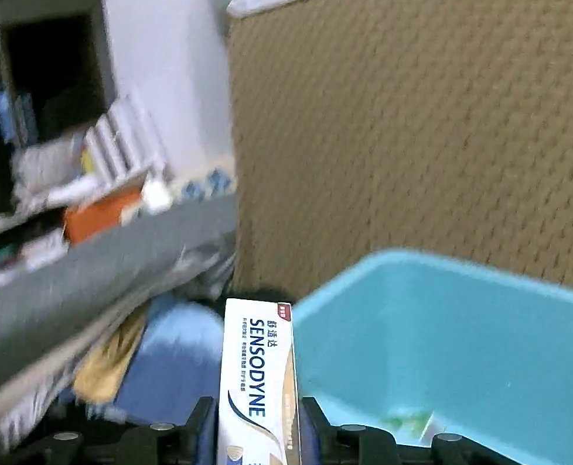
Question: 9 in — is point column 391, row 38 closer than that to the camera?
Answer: No.

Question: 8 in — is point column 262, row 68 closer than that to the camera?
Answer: No.

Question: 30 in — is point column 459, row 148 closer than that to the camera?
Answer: Yes.

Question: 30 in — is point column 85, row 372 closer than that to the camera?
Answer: Yes.

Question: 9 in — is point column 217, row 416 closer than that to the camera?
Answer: Yes.

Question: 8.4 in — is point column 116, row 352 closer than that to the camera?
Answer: No.

